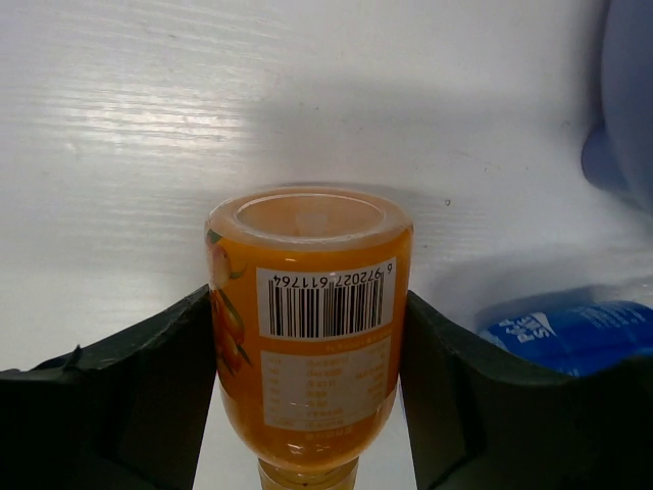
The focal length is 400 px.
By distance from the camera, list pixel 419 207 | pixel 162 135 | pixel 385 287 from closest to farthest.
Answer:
pixel 385 287, pixel 162 135, pixel 419 207

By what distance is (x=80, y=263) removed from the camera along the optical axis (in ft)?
0.563

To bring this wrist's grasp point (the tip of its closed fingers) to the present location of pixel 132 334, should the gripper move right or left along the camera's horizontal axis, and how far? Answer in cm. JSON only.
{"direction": "left", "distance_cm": 4.0}

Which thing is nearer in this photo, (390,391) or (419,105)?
(390,391)

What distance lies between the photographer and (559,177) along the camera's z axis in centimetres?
18.6

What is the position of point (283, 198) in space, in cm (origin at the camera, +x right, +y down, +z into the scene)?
(-1.7, -2.0, 15.9)

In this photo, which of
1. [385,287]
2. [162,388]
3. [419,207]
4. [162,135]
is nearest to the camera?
[162,388]

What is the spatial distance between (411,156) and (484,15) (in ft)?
0.206

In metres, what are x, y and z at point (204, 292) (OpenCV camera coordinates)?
(-0.041, 0.015, 0.134)

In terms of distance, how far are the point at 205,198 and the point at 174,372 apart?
8.9cm

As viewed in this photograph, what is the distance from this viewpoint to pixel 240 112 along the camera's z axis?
16.2 centimetres

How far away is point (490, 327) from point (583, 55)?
126 millimetres

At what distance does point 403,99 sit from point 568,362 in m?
0.125

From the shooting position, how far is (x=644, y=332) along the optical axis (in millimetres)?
159

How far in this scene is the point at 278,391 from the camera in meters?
0.112

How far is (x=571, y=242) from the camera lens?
0.643 feet

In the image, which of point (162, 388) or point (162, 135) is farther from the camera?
point (162, 135)

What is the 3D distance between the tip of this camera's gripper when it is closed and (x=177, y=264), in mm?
67

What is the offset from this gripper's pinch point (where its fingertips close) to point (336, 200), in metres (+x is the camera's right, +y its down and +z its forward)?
(0.010, -0.036, 0.011)

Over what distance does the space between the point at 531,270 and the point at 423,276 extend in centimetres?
5.5

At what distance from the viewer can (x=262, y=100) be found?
16.2cm

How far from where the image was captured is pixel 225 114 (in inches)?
6.37

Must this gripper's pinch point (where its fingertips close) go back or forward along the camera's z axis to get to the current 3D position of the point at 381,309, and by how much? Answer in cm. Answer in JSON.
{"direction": "back", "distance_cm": 3.6}

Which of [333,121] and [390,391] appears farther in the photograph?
[333,121]

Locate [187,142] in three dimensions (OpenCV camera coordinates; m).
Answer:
(-0.057, -0.043, 0.163)

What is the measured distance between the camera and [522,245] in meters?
0.193

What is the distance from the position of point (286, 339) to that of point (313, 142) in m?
0.093
